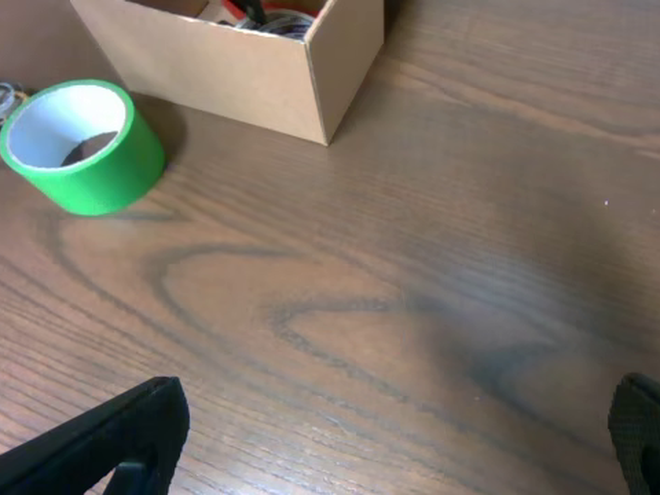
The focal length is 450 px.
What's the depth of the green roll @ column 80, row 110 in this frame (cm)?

~33.9 cm

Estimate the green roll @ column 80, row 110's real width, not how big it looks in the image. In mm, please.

~99 mm

